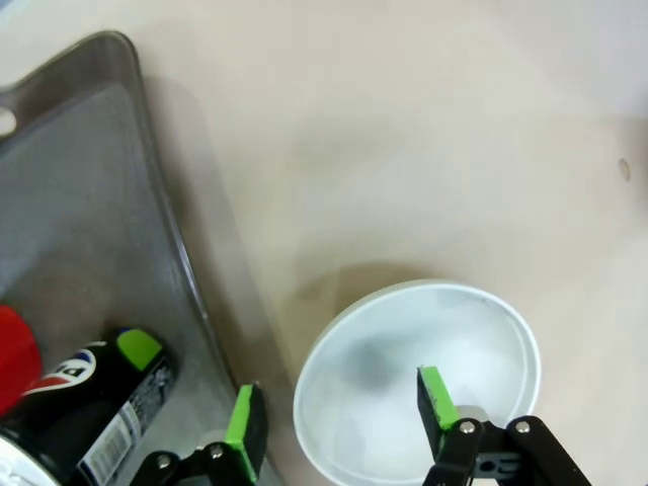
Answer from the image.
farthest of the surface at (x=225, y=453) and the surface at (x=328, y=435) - the surface at (x=328, y=435)
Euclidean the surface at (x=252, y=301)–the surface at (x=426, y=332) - 9.1 cm
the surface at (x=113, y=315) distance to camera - 17.7 cm
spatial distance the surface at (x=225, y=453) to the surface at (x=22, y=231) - 17.2 cm
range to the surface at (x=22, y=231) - 16.1 cm
